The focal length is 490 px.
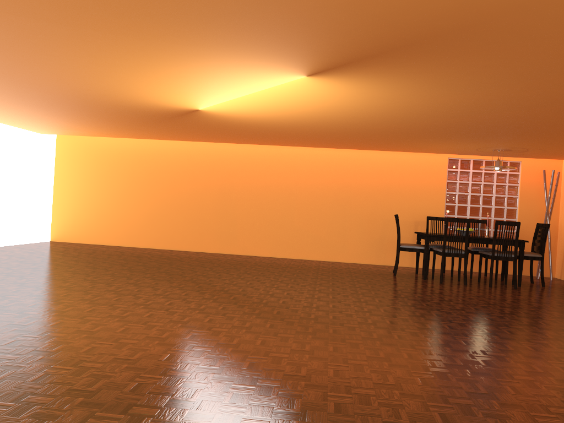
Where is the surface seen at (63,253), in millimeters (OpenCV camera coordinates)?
(-2917, 563, 6524)

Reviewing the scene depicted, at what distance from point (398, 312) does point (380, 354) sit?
130cm

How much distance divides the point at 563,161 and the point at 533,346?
5.15m

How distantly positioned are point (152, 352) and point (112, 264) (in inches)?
137

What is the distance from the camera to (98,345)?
2595 mm

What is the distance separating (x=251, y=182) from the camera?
25.5 feet

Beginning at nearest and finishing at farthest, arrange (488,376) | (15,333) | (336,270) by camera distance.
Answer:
(488,376), (15,333), (336,270)

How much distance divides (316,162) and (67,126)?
3.64 m

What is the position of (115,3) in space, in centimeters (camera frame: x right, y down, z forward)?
(-79, -99, 233)

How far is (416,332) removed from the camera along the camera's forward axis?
10.9ft

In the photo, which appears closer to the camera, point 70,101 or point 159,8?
point 159,8

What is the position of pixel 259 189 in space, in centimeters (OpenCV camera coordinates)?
(-36, -35, 775)

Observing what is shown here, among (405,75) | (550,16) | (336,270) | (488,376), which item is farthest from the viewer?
(336,270)

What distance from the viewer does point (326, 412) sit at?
6.30ft

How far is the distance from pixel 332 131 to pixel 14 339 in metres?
4.00

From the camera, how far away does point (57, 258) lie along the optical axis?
19.8ft

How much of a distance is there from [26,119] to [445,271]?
6.15m

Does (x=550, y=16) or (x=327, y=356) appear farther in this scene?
(x=327, y=356)

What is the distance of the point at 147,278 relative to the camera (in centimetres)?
491

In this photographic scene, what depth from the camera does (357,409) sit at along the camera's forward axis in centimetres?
197

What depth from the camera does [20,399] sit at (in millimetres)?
1866

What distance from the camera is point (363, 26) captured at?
7.95ft

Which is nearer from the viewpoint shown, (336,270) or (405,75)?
(405,75)
